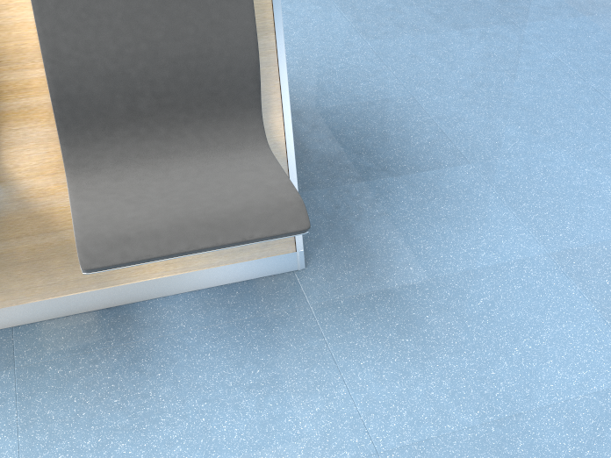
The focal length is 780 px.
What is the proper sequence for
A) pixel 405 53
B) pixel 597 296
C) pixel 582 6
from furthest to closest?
pixel 582 6
pixel 405 53
pixel 597 296

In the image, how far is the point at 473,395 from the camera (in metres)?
1.84

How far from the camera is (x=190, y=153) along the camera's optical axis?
1.92 meters

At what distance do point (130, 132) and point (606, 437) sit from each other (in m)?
1.32

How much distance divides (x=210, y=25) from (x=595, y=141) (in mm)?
1563

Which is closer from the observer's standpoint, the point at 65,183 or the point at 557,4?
the point at 65,183

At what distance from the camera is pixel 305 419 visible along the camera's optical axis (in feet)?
5.82

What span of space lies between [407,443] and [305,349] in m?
0.36

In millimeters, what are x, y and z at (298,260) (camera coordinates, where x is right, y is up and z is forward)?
(-20, -87, 2166)

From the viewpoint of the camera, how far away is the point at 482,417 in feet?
5.87

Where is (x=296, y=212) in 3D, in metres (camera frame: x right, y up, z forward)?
(-0.02, 0.04, 1.72)

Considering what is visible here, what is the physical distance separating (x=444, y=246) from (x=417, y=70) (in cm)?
111

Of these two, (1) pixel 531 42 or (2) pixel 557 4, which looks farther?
(2) pixel 557 4

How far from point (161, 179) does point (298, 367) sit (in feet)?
1.82

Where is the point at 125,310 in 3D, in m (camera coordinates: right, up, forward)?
(-0.47, -0.21, 2.04)

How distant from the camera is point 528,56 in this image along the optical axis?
3.27 m

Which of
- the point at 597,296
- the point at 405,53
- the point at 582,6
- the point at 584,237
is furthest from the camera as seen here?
the point at 582,6

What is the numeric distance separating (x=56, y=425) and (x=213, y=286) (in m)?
0.55

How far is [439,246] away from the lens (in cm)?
227

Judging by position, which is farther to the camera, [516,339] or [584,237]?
[584,237]

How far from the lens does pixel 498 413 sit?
1796 millimetres

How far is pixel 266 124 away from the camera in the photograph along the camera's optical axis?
2.03 metres

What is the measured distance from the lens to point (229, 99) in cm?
193
